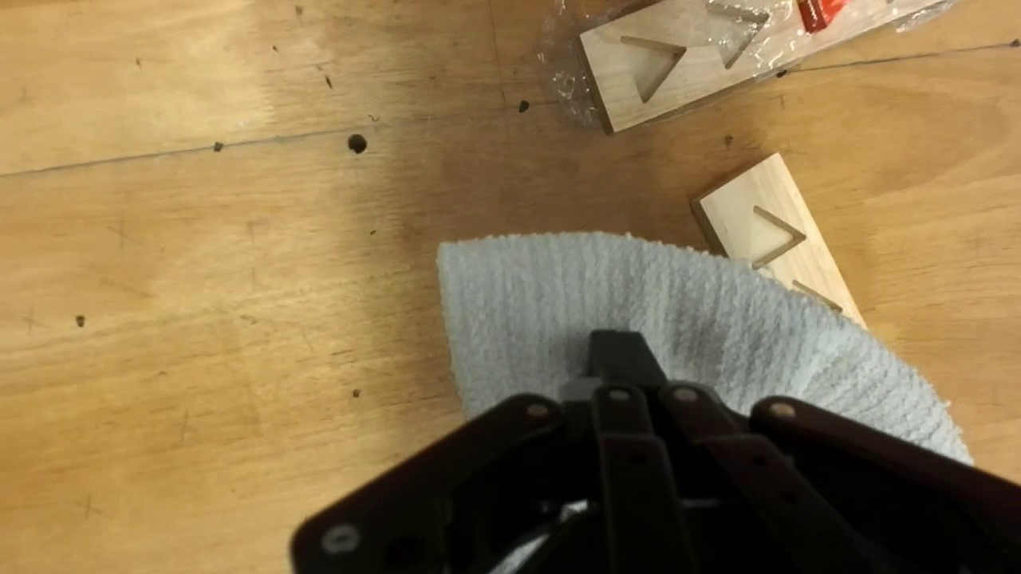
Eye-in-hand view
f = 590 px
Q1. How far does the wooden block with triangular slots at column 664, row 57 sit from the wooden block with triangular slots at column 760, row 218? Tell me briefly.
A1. Roughly 103 millimeters.

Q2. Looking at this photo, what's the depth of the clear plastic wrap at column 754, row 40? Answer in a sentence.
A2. The camera is 308 millimeters from the clear plastic wrap at column 754, row 40.

